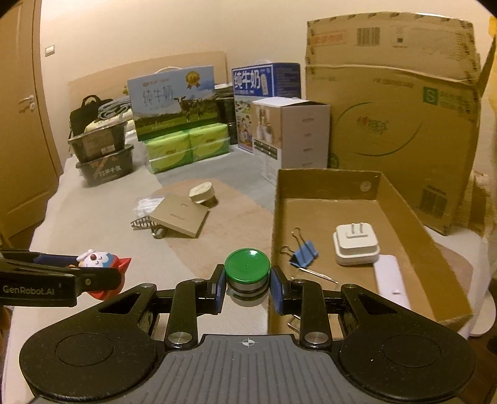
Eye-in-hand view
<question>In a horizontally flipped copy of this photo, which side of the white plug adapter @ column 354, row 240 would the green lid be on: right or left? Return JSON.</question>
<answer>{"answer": "right"}</answer>
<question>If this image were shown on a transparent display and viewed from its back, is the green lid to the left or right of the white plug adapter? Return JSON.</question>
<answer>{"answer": "right"}</answer>
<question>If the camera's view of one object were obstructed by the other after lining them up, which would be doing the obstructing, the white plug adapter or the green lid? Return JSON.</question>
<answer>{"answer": "the green lid"}</answer>
